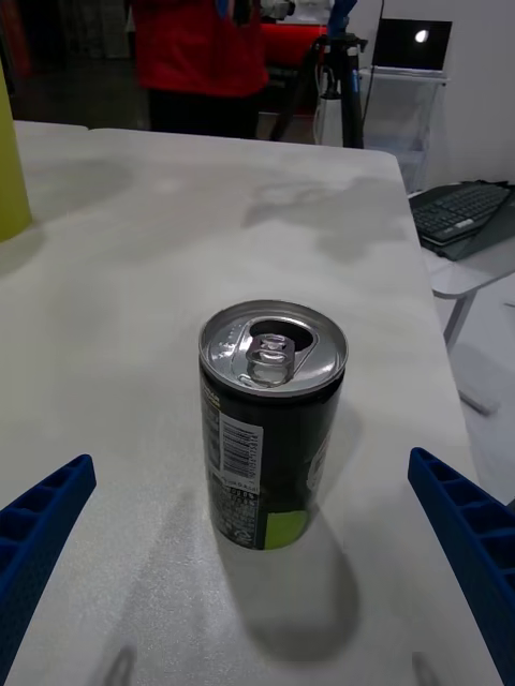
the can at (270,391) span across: 47 millimeters.
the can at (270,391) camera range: 132 millimeters.
